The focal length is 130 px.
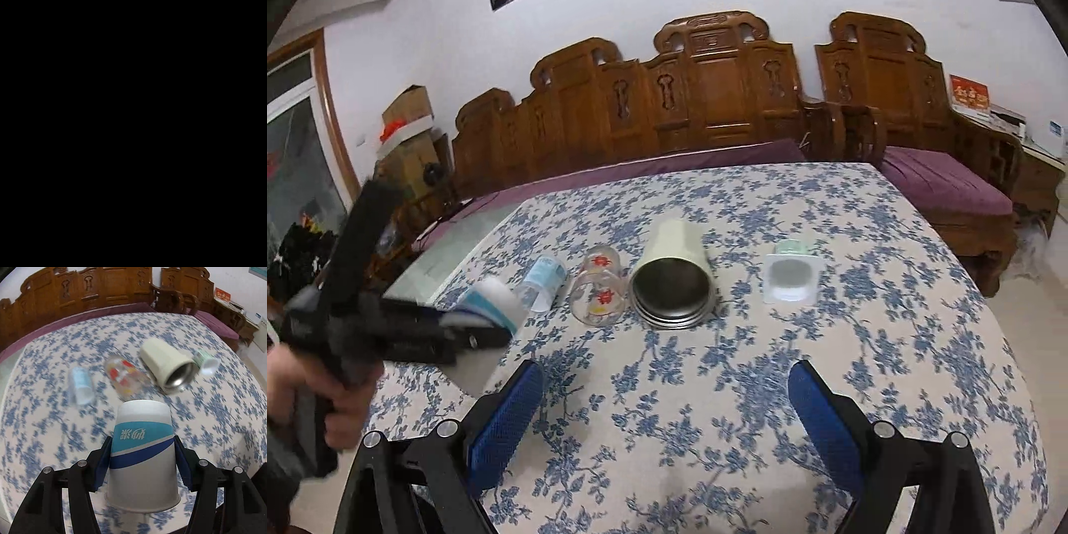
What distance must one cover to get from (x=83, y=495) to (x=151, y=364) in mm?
262

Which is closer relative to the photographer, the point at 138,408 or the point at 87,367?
the point at 138,408

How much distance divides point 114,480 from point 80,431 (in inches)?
6.93

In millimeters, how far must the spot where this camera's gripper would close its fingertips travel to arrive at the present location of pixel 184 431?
143

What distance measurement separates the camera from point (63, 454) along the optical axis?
0.21 m

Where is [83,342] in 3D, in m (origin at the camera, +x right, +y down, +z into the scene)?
(-0.182, -0.209, 0.398)

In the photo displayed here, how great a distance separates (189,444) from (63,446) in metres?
0.25

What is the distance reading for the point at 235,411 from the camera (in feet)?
0.85

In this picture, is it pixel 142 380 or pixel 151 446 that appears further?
pixel 142 380

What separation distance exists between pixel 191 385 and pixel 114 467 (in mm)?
281

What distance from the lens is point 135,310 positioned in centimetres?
84.6

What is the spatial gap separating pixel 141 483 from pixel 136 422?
0.05 m

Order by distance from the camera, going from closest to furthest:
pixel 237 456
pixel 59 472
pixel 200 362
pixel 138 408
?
pixel 59 472
pixel 138 408
pixel 237 456
pixel 200 362

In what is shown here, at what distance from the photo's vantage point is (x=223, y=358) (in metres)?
0.38

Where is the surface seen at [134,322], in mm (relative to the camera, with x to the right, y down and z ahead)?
(-2, -346, 484)

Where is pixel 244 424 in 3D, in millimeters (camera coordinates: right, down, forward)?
(300, 61, 238)

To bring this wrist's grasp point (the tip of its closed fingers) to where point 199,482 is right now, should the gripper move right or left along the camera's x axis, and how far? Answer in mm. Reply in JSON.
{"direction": "right", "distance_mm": 30}

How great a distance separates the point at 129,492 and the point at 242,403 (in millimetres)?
390

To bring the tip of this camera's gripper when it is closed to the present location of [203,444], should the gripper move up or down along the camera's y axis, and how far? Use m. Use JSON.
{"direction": "down", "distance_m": 0.048}

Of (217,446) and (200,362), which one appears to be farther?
(200,362)

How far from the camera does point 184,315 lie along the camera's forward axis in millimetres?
594

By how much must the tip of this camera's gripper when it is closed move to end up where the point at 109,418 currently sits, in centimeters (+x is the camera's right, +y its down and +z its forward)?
(-5.9, -0.5, 12.2)

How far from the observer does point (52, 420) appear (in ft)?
0.80

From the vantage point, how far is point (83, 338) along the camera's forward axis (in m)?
0.41

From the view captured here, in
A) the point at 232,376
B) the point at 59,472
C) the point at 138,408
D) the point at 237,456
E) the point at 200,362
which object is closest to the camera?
the point at 59,472

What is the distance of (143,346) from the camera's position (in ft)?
0.95

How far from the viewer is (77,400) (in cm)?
26.6
